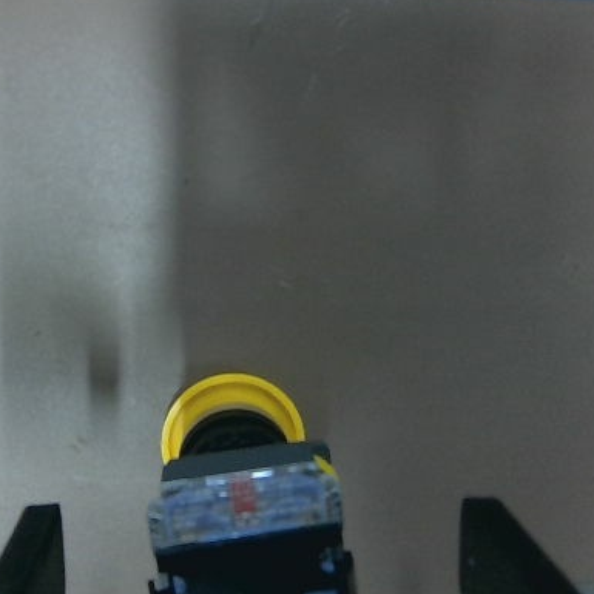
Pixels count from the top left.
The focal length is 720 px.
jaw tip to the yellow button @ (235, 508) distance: 3 cm.
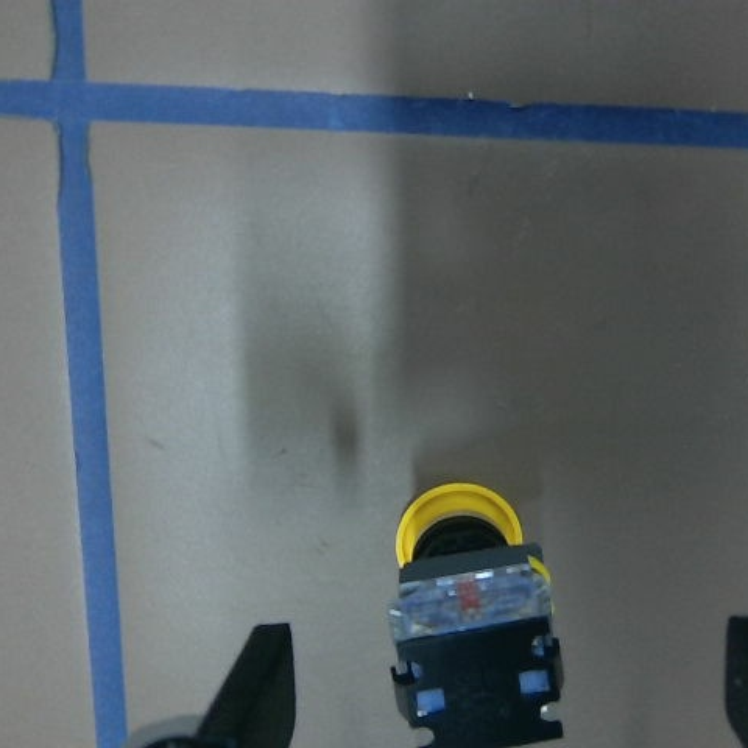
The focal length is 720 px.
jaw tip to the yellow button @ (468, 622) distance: 1 cm.
